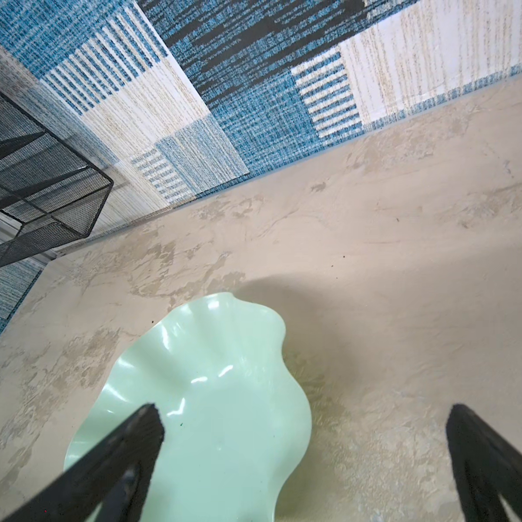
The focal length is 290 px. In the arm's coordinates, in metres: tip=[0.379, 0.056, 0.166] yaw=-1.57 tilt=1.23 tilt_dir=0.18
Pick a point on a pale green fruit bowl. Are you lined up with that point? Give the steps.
Pale green fruit bowl: at (205, 365)
Spot straight below the gripper: (400, 478)
Error right in the image ≈ -0.173 m
Error up in the image ≈ 0.096 m
Image right, in the arm's axes = (cos(yaw), sin(yaw)) = (cos(-1.57), sin(-1.57)) = (0.001, -1.000)
Image up, in the arm's axes = (-sin(yaw), cos(yaw)) = (1.000, 0.001)
Move = error right * image right + error up * image up = -0.173 * (0.001, -1.000) + 0.096 * (1.000, 0.001) = (0.096, 0.173) m
New position = tip + move = (0.379, 0.056) + (0.096, 0.173) = (0.475, 0.229) m
Length of the move = sqrt(0.096^2 + 0.173^2) = 0.198 m
Lined up (within 0.02 m)? 0.198 >= 0.02, so no
